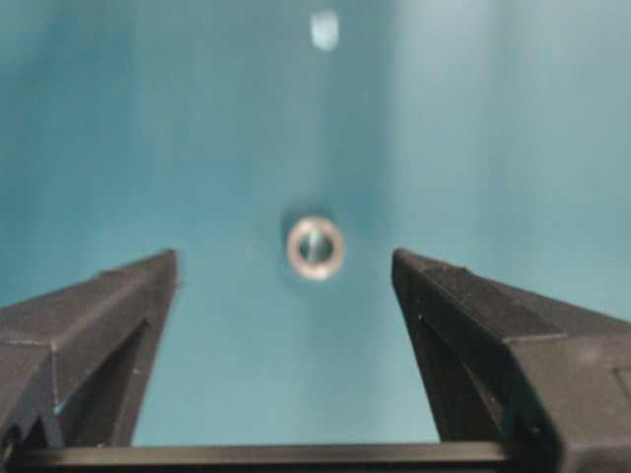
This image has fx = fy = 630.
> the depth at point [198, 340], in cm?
27.5 centimeters
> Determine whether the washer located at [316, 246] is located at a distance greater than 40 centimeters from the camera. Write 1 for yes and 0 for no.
0
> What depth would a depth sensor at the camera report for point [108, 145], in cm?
28.2 centimeters
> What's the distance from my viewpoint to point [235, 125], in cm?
28.5 centimeters
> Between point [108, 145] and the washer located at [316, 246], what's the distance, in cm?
10.4 centimeters
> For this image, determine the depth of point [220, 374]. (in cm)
27.4 centimeters
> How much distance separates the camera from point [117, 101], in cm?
28.4 centimeters
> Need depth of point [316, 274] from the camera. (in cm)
27.0 centimeters
